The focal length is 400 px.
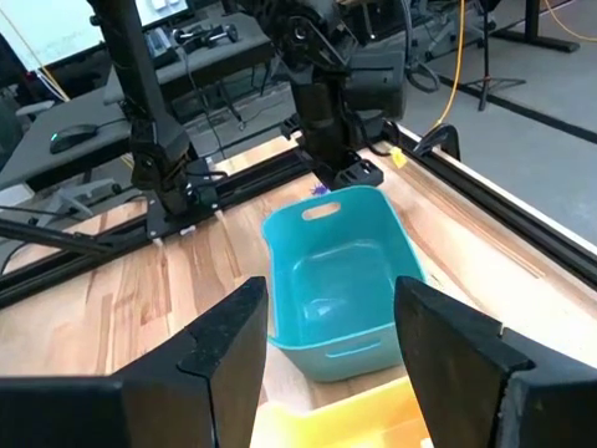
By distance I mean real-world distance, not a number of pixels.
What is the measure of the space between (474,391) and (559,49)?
3339 millimetres

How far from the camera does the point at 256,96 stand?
3.58 m

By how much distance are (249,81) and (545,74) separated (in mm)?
2282

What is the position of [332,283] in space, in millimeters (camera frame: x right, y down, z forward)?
(40, 69, 472)

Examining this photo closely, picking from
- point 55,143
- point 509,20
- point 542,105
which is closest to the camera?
point 55,143

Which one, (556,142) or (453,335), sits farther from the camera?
(556,142)

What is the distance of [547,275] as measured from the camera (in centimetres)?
39.8

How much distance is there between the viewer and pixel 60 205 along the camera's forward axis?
279.2 cm

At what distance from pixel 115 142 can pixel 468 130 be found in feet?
6.29

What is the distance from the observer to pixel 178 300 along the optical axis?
535mm

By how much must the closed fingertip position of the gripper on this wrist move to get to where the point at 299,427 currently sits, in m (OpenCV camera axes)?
(-0.010, 0.140, 0.202)

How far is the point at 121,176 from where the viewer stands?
118.97 inches

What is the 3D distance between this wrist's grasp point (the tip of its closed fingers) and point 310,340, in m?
0.33

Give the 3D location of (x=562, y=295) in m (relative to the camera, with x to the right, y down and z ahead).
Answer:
(0.250, 0.068, 0.377)

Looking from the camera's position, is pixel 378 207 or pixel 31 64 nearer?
pixel 378 207

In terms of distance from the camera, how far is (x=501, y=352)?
2.52 inches

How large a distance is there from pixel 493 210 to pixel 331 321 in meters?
0.24

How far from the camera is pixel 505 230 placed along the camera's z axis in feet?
1.51

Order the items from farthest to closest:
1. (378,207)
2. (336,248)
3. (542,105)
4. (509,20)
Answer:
(509,20) → (542,105) → (336,248) → (378,207)

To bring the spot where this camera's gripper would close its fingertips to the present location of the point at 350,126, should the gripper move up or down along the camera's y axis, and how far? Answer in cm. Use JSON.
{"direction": "up", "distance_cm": 13.9}

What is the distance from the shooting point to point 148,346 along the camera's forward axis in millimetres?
484

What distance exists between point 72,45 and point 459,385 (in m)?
3.24

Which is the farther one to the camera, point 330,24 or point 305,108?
point 305,108

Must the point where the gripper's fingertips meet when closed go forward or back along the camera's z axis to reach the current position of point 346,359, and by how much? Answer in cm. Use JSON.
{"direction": "forward", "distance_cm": 23.2}

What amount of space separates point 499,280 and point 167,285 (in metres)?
0.42

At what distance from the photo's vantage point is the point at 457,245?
464mm

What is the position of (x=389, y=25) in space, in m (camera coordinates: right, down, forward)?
(0.794, -1.723, 3.464)
